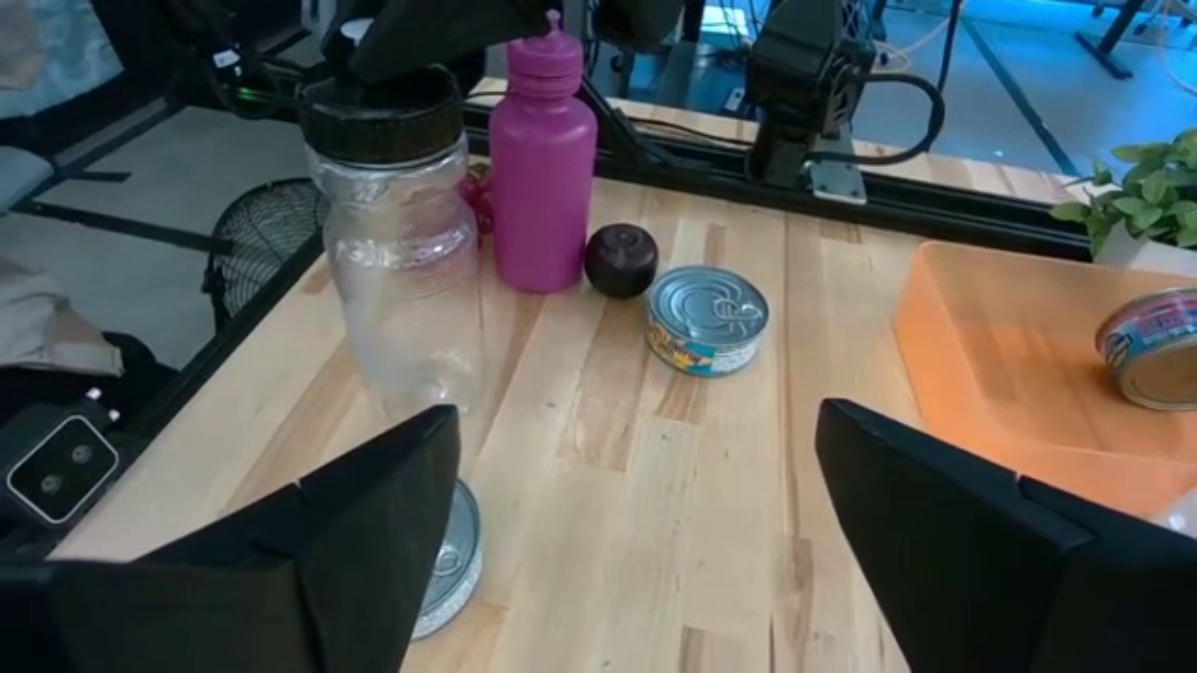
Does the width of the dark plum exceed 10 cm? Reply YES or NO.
NO
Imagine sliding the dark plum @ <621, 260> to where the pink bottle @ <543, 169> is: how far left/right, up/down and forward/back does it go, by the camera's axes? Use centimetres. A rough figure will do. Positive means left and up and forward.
(+5, +5, -5)
